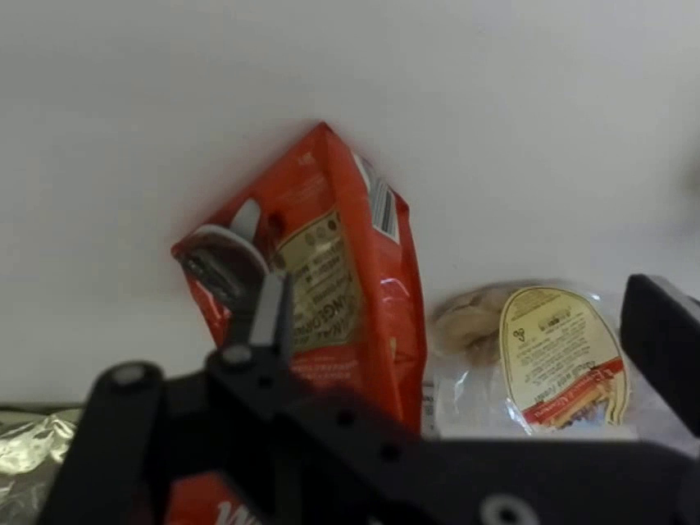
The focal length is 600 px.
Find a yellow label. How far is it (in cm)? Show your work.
Location: (561, 353)
Opposite edges: (557, 289), (569, 425)
Size in pixels = sqrt((569 - 557)^2 + (425 - 289)^2) = 137 px
Physical size ≈ 7.9 cm
Distance from the camera = focal length * physical size / size in pixels = 600 * 7.9 / 137 = 34.6 cm
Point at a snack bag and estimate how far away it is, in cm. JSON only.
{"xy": [313, 224], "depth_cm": 25.4}
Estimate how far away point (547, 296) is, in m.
0.36
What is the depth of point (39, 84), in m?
0.23
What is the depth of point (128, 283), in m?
0.32
